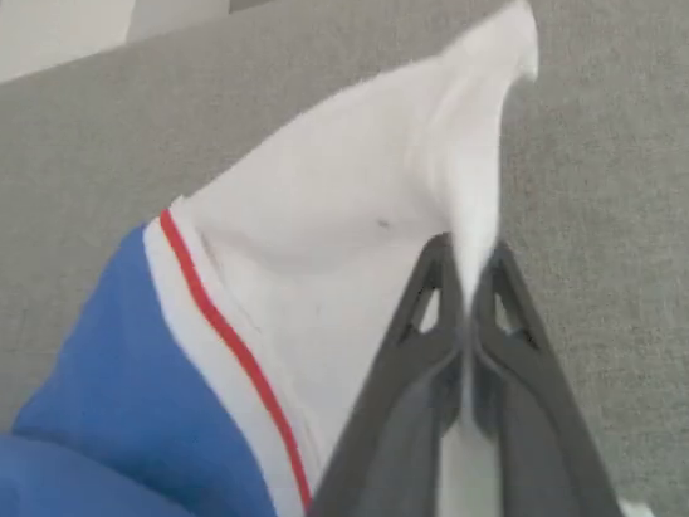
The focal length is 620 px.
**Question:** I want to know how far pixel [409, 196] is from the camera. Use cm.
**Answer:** Roughly 12.8 centimetres.

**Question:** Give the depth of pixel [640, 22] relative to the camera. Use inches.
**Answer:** Depth: 7.0 inches.

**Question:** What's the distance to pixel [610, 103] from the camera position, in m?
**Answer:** I'd say 0.171 metres.

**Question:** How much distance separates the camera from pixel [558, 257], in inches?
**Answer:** 6.3 inches or so.

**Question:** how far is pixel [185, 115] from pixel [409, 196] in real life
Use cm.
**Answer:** ~15.0 centimetres

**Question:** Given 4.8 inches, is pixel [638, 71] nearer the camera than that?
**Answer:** nope

